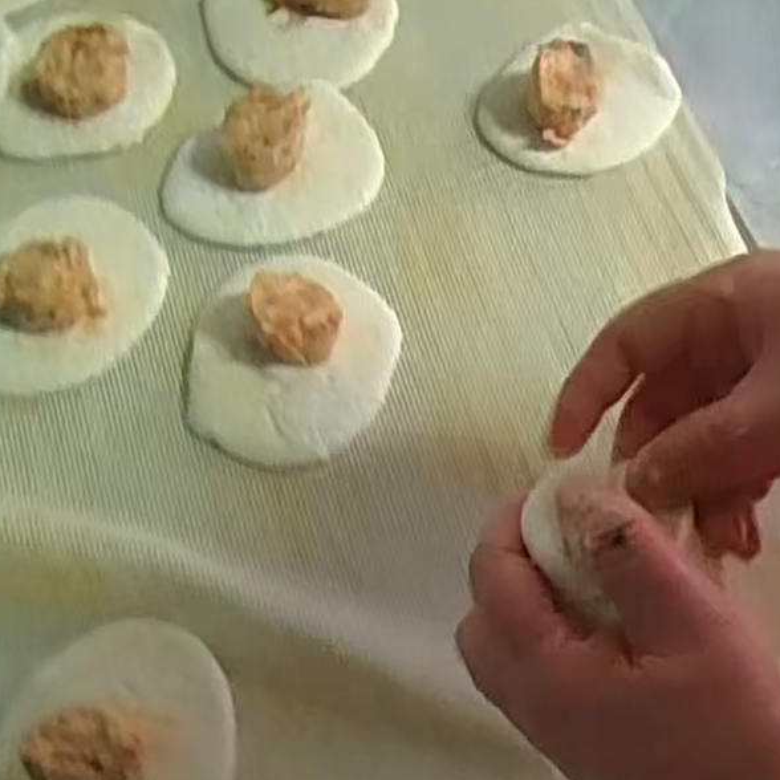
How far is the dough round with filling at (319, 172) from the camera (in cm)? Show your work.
Edges: (170, 223), (376, 133)
Real span ≈ 10.1 cm
Apparent span = √((376 − 170)² + (223 − 133)²) = 225 px
Focal length ≈ 1050 px
Depth = focal length × real span ÷ apparent span = 1050 × 10.1 ÷ 225 = 47.1 cm
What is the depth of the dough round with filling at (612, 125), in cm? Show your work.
Edges: (476, 100), (682, 100)
Real span ≈ 9.6 cm
Apparent span = 682 − 476 = 206 px
Depth = focal length × real span ÷ apparent span = 1050 × 9.6 ÷ 206 = 48.9 cm
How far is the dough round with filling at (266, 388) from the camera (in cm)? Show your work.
Edges: (187, 358), (399, 358)
Real span ≈ 8.8 cm
Apparent span = 399 − 187 = 212 px
Depth = focal length × real span ÷ apparent span = 1050 × 8.8 ÷ 212 = 43.6 cm
